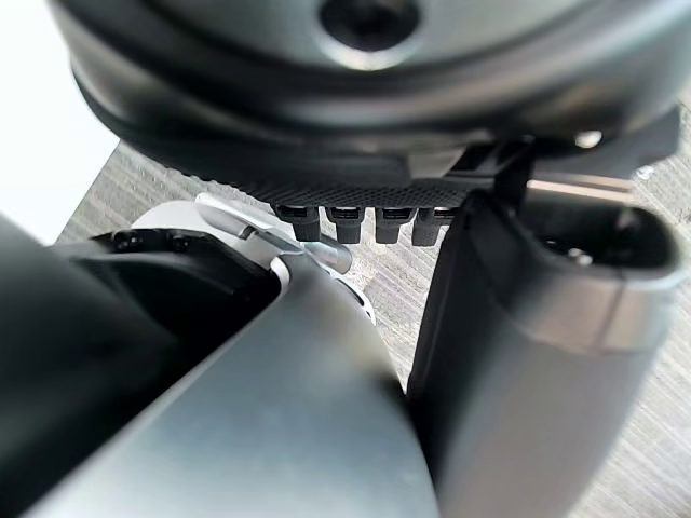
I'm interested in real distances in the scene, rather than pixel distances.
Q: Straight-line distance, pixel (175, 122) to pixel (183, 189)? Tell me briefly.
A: Around 0.674 metres, point to point.
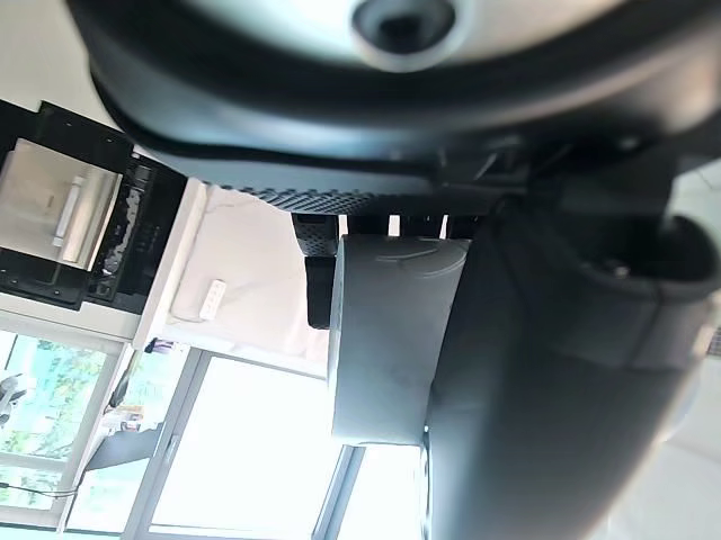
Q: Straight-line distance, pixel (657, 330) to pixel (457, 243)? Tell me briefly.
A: Around 0.069 metres, point to point.
